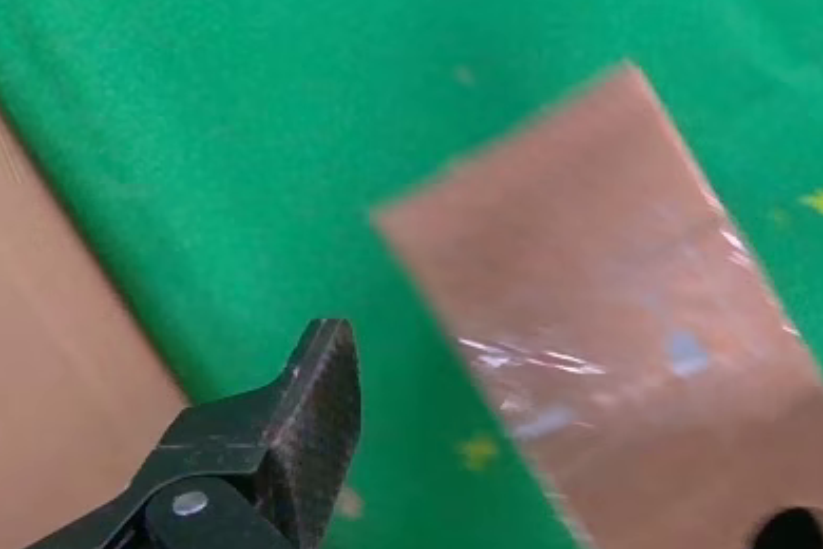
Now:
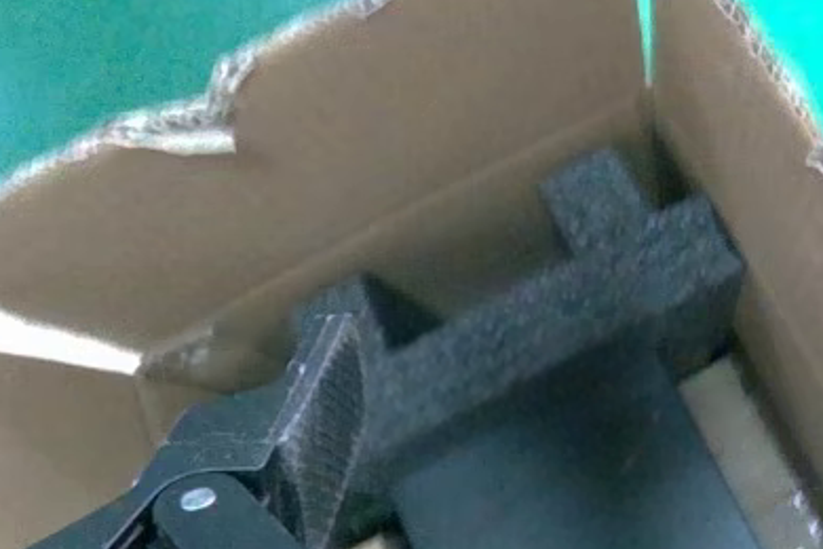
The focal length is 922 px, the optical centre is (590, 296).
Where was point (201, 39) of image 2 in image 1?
out of view
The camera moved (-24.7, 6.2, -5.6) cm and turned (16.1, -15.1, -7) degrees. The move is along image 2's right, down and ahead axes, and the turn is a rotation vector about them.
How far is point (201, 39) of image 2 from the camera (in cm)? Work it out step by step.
Same point in image 1: out of view, so can't triangulate
Depth by eye ~ 52.3 cm
